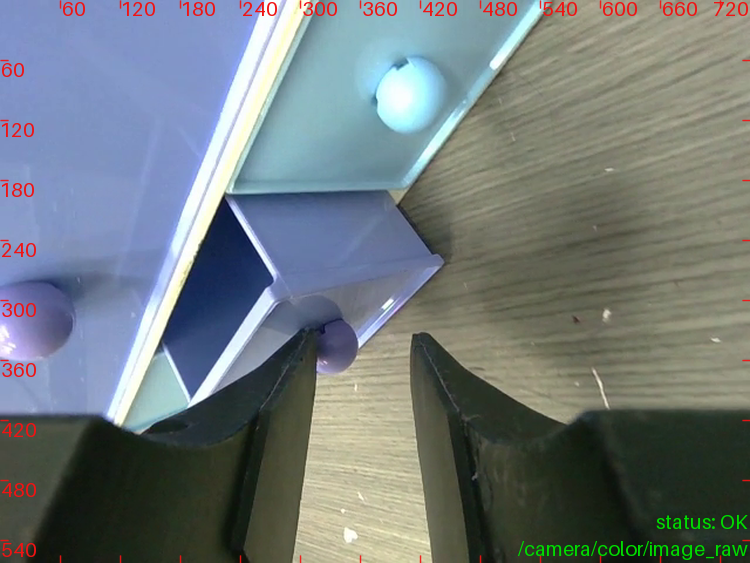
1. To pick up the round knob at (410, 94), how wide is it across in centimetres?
1.9 cm
